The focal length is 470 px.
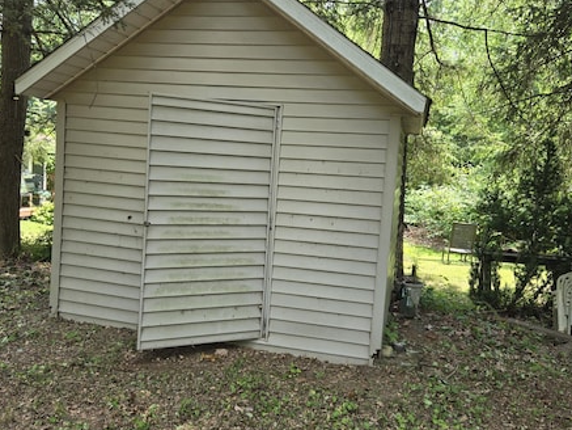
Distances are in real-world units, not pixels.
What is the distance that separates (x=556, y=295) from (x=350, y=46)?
464 cm

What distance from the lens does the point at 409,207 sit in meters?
18.8

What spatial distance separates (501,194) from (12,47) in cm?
799

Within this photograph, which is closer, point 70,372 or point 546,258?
point 70,372

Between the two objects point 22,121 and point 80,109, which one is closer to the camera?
point 80,109

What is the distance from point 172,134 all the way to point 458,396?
346 centimetres

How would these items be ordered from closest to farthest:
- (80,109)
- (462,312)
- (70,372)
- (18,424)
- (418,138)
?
(18,424) < (70,372) < (80,109) < (462,312) < (418,138)

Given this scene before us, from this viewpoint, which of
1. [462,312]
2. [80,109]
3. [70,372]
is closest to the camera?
[70,372]

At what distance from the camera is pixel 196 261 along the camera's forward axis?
4449 mm

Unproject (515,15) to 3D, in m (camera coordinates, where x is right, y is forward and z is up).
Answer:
(3.71, 7.79, 3.24)

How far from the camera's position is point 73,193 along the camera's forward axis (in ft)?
17.0

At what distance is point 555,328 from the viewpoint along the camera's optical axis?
21.1 ft

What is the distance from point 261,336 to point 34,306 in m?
2.98

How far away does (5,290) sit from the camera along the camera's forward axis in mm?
6260

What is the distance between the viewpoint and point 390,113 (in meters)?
4.51

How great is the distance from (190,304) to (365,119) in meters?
2.43

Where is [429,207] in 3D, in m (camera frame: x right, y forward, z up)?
(5.34, 17.89, 0.28)

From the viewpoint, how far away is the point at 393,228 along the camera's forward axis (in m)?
5.03

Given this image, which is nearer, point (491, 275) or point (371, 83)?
point (371, 83)

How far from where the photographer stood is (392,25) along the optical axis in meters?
6.61

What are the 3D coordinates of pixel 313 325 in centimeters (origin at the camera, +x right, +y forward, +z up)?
(27, 479, -111)

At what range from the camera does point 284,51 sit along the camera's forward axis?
462cm

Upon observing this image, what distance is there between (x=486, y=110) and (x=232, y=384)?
23.6 feet
